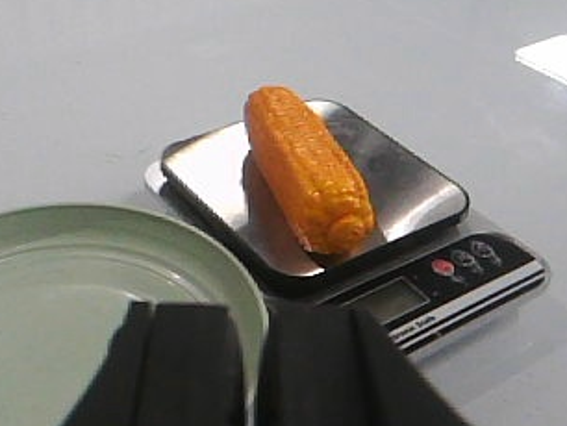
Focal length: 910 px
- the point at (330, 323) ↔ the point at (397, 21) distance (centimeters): 70.6
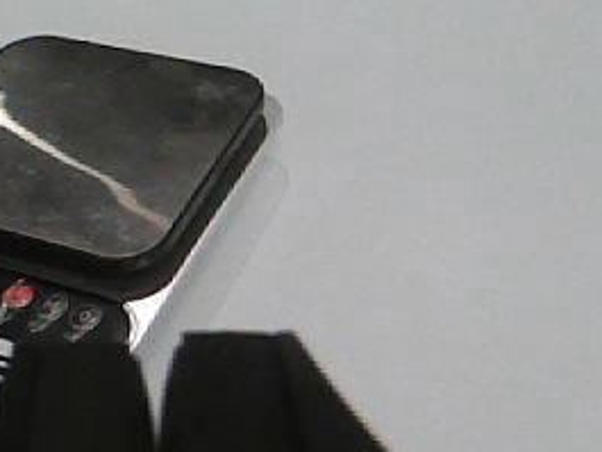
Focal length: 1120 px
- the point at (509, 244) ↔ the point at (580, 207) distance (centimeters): 4.1
